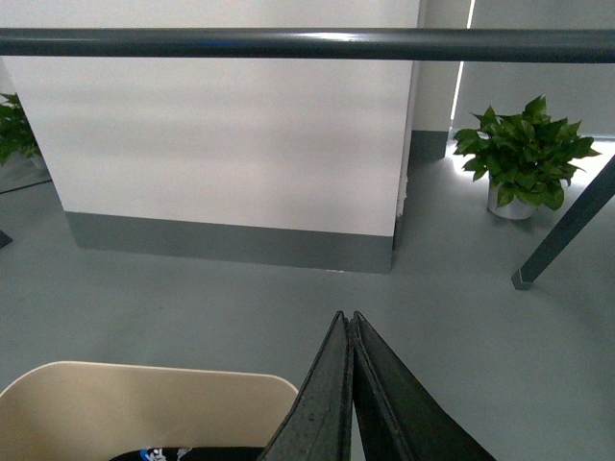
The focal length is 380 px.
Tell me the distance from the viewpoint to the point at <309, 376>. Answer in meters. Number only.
0.074
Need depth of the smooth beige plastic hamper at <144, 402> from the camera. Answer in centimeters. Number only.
50.8
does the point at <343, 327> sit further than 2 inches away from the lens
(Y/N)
Y.
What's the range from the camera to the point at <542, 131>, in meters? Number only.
1.108
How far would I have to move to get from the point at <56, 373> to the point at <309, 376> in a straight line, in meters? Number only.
0.528
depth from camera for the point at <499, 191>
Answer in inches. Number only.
44.2
